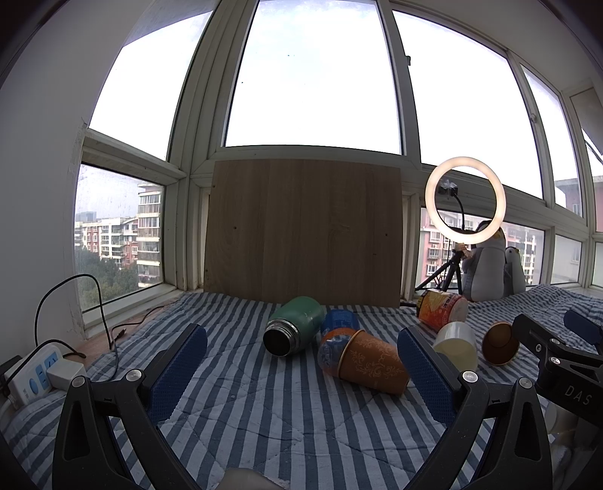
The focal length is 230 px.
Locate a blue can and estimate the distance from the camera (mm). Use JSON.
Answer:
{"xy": [338, 320], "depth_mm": 332}

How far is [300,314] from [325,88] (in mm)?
718

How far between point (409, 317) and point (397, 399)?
0.313 m

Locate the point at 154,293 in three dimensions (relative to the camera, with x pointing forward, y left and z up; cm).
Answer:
(54.3, 41.1, -10.4)

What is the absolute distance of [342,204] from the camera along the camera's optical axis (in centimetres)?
60.3

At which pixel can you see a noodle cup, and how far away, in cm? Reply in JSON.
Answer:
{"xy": [441, 309], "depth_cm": 38.9}

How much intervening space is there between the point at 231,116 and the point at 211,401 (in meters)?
0.783

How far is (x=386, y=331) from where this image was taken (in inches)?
16.56

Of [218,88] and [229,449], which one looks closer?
[229,449]

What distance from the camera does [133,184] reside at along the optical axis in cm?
45.8

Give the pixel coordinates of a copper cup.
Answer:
(499, 343)

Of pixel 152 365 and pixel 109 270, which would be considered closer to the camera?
pixel 152 365

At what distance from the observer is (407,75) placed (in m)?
0.600

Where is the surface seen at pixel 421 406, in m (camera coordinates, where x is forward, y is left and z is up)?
(0.199, -0.137, -0.174)

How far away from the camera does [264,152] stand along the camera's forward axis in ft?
2.102

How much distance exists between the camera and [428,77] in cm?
60.9

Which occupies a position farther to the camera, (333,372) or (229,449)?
(333,372)

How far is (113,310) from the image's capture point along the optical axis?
14.65 inches

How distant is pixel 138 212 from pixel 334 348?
57.7cm

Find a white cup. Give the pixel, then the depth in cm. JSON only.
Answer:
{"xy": [456, 345], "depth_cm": 22.6}

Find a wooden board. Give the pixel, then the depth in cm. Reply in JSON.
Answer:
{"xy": [303, 229], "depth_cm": 60.3}

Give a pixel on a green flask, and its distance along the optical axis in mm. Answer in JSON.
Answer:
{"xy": [291, 329], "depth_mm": 318}

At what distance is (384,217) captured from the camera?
60.0 centimetres
